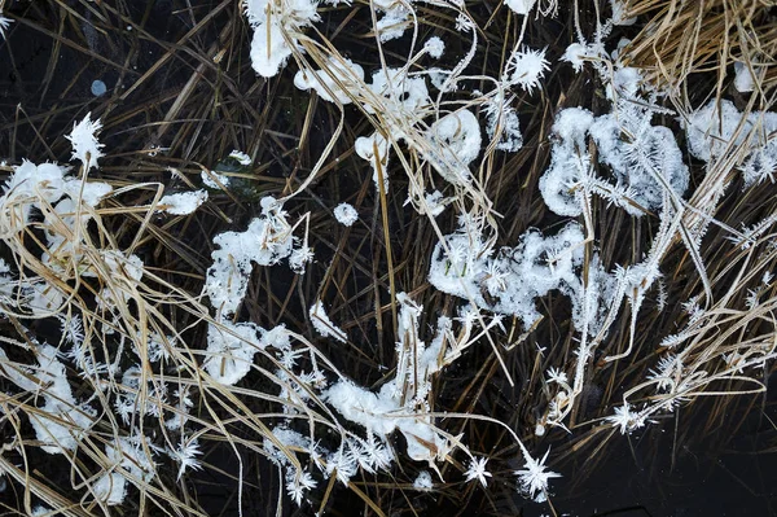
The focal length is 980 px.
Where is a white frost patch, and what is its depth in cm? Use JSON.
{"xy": [246, 253], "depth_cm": 59.9}
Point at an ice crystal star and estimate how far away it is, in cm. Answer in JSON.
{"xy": [86, 141], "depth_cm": 58.2}
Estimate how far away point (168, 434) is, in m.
0.608
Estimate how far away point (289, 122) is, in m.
0.603
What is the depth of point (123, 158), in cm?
59.7
